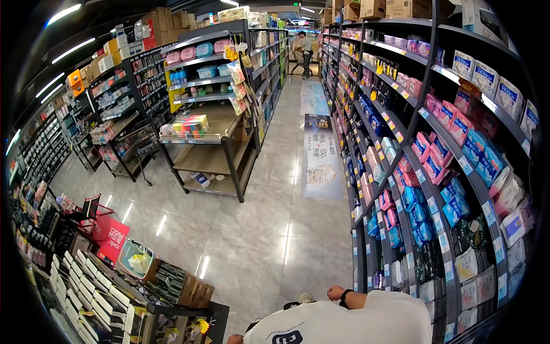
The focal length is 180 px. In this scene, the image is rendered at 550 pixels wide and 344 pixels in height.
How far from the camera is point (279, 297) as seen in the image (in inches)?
47.61

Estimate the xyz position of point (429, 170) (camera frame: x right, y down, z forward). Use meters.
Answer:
(0.742, -0.002, 0.598)

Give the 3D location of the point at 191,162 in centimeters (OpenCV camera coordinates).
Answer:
(-88.1, -8.6, 171.4)

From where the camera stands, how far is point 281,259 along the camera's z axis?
155.1cm

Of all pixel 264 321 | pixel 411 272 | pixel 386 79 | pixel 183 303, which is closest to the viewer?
pixel 264 321

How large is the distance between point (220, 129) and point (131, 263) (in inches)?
55.62

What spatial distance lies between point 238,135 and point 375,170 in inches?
52.40

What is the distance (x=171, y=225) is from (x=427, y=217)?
2.324 meters

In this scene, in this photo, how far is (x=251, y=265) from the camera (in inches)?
56.75

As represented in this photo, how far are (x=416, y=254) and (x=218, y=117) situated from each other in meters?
1.832

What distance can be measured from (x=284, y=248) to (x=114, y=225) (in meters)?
2.444

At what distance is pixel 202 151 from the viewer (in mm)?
1723

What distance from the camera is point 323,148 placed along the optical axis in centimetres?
251.9

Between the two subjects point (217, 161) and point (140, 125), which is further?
point (140, 125)

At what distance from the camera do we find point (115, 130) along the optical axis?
1.691 metres

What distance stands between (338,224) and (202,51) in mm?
2137

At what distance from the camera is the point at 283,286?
127.0 cm

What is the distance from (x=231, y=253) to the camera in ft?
4.974

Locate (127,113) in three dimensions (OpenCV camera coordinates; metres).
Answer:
(-2.344, -0.898, 1.952)

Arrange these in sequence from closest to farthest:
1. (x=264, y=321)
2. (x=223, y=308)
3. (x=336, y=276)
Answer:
(x=264, y=321) < (x=223, y=308) < (x=336, y=276)

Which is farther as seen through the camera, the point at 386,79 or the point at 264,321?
the point at 386,79

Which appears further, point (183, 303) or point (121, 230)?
point (121, 230)

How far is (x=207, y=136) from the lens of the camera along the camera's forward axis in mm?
1344
